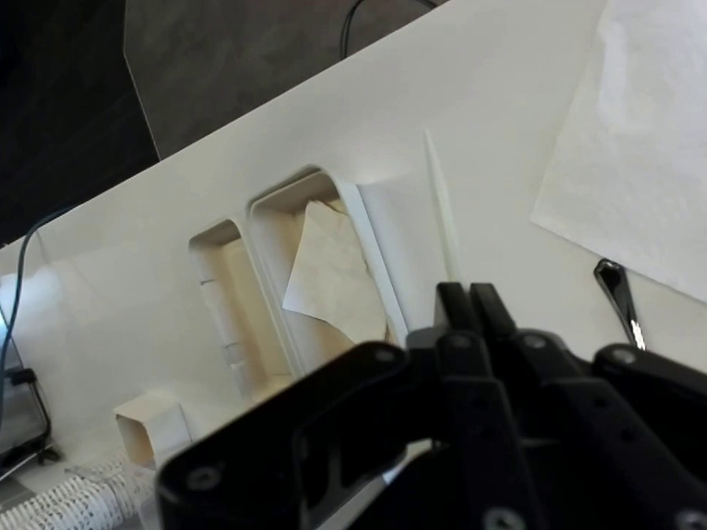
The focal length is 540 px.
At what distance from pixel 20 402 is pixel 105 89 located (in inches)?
64.21

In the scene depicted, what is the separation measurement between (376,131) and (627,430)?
40.0 centimetres

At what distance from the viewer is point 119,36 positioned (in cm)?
239.3

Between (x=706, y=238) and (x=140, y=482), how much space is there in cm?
99.0

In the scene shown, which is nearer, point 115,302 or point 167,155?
point 115,302

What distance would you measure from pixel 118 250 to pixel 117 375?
321 mm

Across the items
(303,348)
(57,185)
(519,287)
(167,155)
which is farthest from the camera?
(57,185)

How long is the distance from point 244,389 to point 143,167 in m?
2.175

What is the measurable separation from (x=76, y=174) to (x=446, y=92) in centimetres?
324.1

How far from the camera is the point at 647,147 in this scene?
12.70 inches

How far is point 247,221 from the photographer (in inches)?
21.95

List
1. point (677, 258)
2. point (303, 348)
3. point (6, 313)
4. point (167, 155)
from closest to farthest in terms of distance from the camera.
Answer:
point (677, 258) → point (303, 348) → point (6, 313) → point (167, 155)

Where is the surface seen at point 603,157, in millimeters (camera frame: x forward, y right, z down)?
(341, 159, -68)

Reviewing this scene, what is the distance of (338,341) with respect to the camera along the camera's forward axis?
0.566 m

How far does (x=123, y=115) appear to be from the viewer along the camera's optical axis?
2.583 m

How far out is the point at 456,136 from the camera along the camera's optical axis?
0.410 meters

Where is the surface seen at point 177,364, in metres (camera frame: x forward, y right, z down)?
(0.879, -0.284, 0.160)

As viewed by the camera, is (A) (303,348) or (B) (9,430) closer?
(A) (303,348)

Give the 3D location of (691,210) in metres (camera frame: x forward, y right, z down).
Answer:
(0.316, 0.200, -0.032)

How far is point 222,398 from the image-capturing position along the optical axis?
80.3cm

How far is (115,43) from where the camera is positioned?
2.429 meters

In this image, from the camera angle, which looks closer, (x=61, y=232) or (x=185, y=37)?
(x=61, y=232)

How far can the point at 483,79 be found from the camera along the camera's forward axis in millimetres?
383
